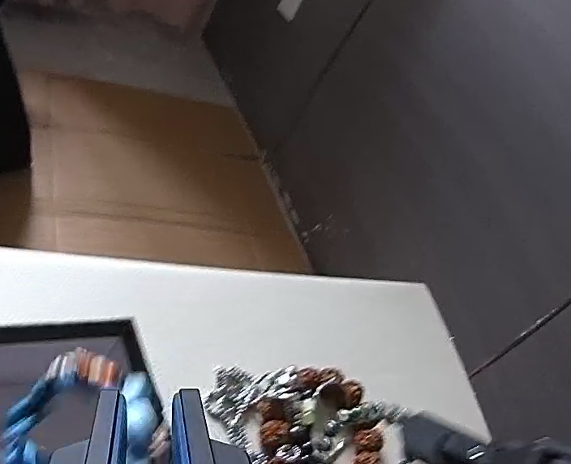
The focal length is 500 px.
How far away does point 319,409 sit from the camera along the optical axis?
30.1 cm

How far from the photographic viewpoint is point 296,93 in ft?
4.018

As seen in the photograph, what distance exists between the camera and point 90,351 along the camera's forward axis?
20.2 centimetres

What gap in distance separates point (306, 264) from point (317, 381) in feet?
2.727

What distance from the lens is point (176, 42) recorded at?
1552 mm

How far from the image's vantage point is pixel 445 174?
2.813 feet

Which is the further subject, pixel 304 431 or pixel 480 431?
pixel 480 431

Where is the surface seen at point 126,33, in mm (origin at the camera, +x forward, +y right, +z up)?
(1442, -470, 641)

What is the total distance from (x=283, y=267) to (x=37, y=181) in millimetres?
538

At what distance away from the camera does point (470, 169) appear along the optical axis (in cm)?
81.5

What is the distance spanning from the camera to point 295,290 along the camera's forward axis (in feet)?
1.199

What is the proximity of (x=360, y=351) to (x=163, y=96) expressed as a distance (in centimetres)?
111.0

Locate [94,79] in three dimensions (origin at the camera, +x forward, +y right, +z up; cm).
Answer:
(119.8, -47.9, 41.1)

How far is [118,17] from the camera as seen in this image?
58.67 inches

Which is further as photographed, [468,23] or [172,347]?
[468,23]

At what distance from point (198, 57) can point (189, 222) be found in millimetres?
782

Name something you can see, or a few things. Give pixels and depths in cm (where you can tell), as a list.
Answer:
- open black jewelry box (12, 351): 18.1 cm
- dark wall (506, 35): 75.8 cm
- blue bead bracelet (27, 418)

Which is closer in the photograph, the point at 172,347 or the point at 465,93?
the point at 172,347
